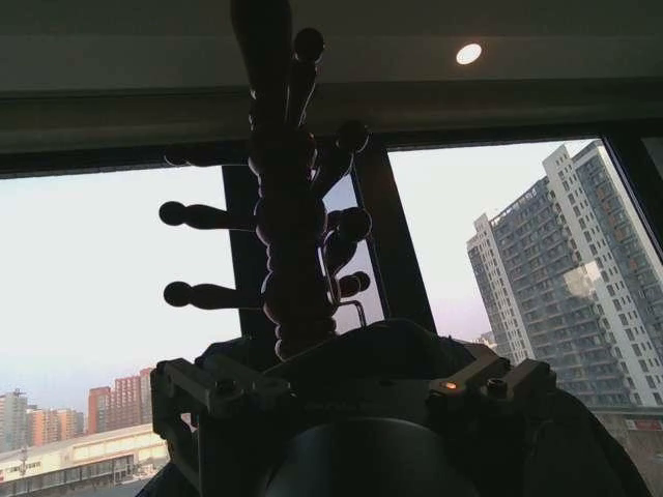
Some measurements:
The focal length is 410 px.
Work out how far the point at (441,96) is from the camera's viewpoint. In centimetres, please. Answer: Somewhere near 171.7cm.
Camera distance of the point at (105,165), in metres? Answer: I'd estimate 1.597m.
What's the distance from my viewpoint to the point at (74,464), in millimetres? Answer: 1238mm, roughly.
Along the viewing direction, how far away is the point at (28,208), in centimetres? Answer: It's 151.5cm away.
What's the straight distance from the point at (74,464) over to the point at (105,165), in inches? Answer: approx 42.2in
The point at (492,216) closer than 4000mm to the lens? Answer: Yes
